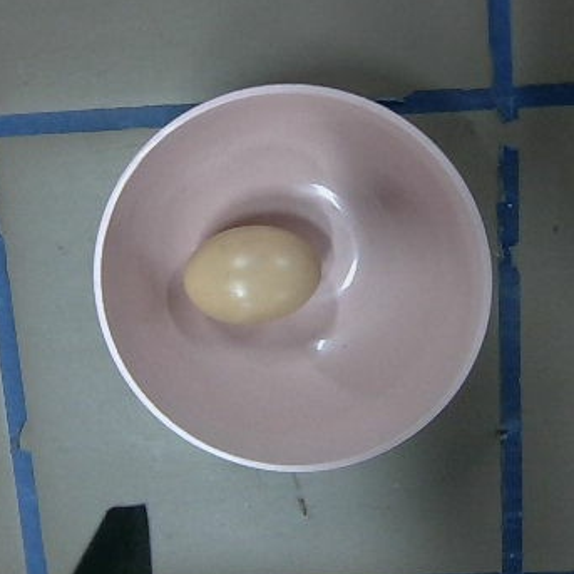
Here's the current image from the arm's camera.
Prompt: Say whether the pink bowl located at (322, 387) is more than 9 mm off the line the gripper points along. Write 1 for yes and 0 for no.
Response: 1

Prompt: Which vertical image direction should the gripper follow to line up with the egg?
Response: up

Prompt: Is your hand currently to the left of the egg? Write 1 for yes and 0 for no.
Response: 0

